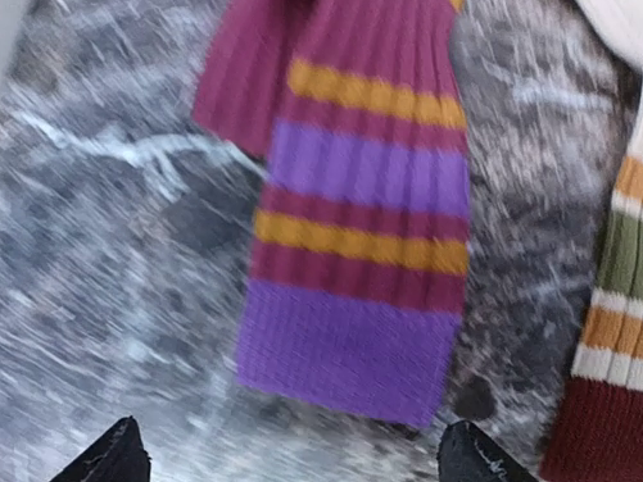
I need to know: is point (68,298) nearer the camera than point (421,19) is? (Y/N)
N
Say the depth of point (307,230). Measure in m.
About 0.150 m.
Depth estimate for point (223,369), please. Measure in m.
Maybe 0.159 m.
